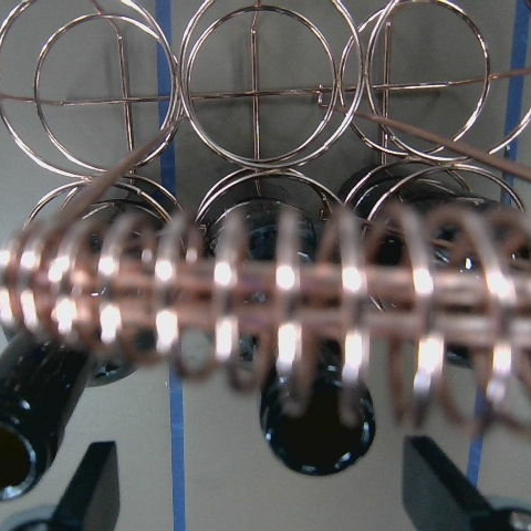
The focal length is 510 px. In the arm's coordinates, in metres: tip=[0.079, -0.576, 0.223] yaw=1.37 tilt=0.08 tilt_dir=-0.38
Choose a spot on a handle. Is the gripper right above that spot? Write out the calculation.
Handle: pixel (250, 288)
Spot straight below the gripper: (240, 293)
Error right in the image ≈ -0.002 m
Error up in the image ≈ 0.056 m
Image right, in the arm's axes = (cos(yaw), sin(yaw)) = (cos(1.37), sin(1.37)) = (0.199, 0.980)
Image up, in the arm's axes = (-sin(yaw), cos(yaw)) = (-0.980, 0.199)
Move = error right × image right + error up × image up = -0.002 × (0.199, 0.980) + 0.056 × (-0.980, 0.199) = (-0.055, 0.009) m
Target = tip + move = (0.079, -0.576) + (-0.055, 0.009) = (0.024, -0.567) m
Distance to move = √((-0.055)² + 0.009²) = 0.056 m
Lined up (within 0.02 m)? 0.056 ≥ 0.02, so no
